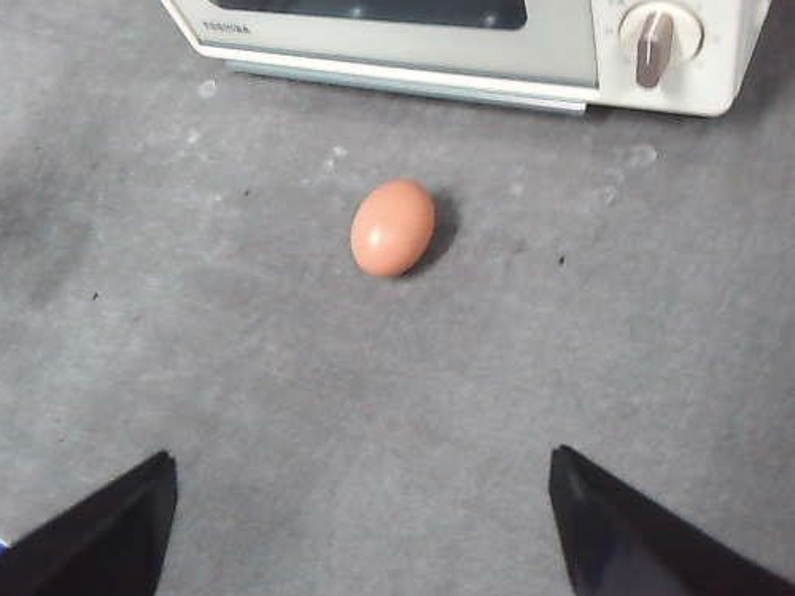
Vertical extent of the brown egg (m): 0.03
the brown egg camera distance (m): 0.38
